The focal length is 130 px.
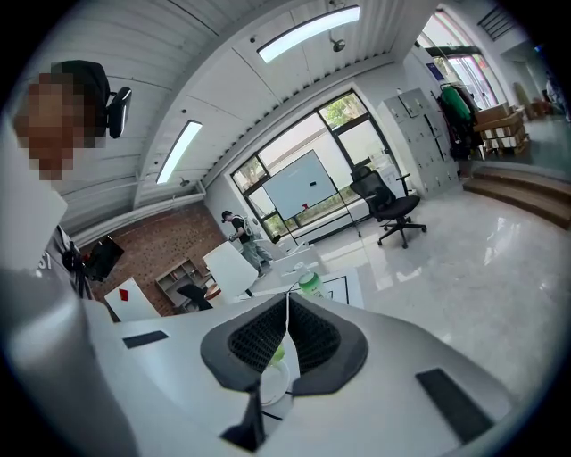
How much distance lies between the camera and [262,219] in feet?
11.826

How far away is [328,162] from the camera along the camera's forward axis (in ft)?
8.744

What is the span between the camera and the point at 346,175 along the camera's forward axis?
265.6 cm

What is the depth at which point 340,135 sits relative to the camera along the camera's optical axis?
2.367 metres

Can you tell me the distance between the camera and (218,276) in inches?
16.88

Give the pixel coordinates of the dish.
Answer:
[268, 378]

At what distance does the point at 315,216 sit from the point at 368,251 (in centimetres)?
166.1

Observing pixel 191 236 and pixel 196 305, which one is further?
pixel 191 236

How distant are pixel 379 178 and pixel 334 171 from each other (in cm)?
115.6

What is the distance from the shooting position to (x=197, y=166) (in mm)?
2523

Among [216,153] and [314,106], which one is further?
[216,153]

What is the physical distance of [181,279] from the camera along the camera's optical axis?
220.3cm

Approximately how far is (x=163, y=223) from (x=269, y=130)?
308.3cm

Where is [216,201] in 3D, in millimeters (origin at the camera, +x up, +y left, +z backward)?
(750, 1991, -3514)

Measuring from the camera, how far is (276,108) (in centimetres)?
216.1

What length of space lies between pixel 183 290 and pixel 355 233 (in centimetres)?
297.9

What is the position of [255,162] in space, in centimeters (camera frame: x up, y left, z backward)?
(160.6, 77.3, -309.7)

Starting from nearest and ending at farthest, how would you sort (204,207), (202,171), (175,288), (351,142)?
(175,288), (351,142), (202,171), (204,207)
